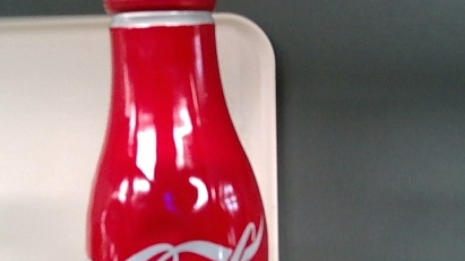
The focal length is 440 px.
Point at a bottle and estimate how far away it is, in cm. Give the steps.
Pixel: (177, 222)
Edges: (98, 171), (249, 165)
Apparent span = sqrt((249 - 98)^2 + (171 - 165)^2) = 151 px
True span ≈ 3.7 cm
Distance from the camera = focal length * true span / apparent span = 440 * 3.7 / 151 = 10.8 cm
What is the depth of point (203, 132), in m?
0.101
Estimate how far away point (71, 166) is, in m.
0.309
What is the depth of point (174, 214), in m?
0.099
